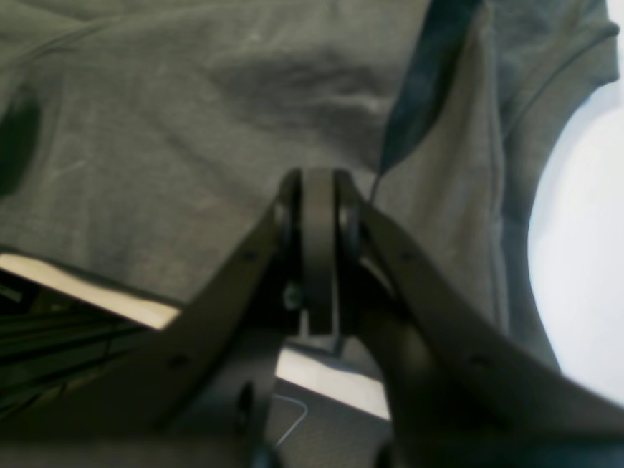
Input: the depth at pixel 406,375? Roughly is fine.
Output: 73 mm from the camera.
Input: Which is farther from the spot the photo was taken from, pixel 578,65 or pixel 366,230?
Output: That's pixel 578,65.
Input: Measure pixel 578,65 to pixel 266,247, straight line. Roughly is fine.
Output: It comes to 174 mm.
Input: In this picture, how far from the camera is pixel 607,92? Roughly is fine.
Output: Close to 175 mm.
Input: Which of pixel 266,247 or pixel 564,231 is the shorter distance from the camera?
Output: Pixel 266,247, by the look of it.
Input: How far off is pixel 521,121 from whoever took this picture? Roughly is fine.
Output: About 166 mm.
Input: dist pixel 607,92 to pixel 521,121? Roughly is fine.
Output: Approximately 50 mm.
